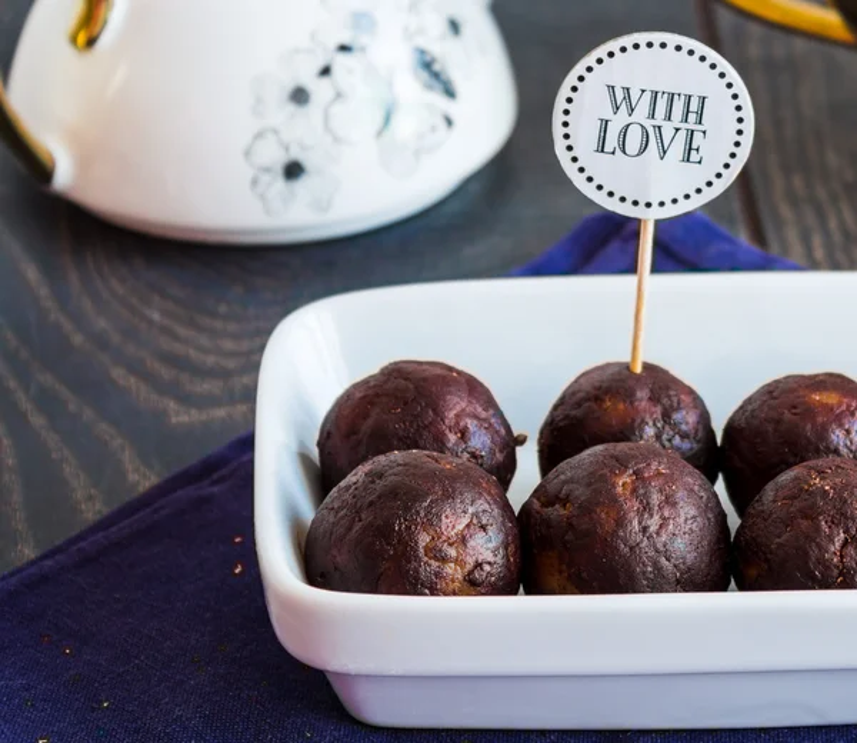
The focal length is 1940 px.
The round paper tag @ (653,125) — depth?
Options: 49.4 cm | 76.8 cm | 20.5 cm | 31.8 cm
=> 31.8 cm
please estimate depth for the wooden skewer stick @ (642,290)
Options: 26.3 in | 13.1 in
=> 13.1 in
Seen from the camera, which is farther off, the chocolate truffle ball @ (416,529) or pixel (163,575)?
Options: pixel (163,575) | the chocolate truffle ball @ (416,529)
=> pixel (163,575)
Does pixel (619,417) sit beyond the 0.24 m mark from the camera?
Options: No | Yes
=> Yes
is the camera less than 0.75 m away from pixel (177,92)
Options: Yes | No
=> Yes
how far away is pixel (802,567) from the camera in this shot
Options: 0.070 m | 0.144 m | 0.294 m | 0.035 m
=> 0.294 m
